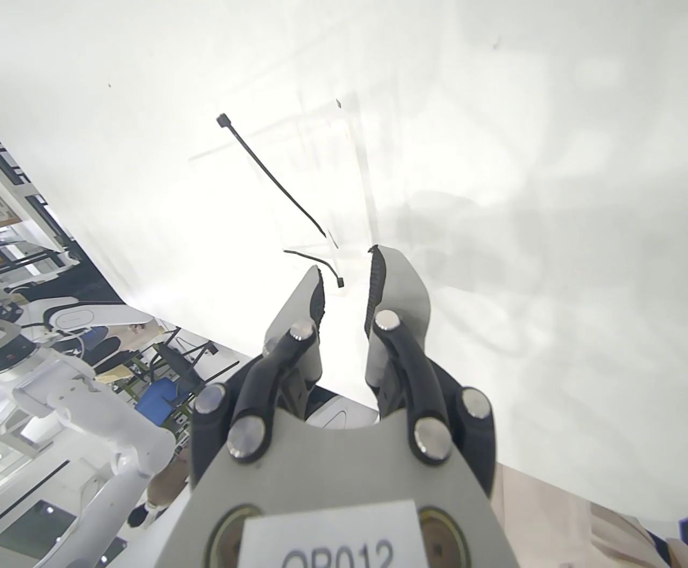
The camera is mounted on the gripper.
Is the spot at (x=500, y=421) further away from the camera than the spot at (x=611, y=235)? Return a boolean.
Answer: True
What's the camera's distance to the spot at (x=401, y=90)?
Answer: 0.115 metres.
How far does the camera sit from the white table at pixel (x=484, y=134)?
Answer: 0.108 metres.
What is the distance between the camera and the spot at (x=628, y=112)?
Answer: 0.086 metres.
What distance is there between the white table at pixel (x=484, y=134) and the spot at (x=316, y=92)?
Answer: 0.091 metres.
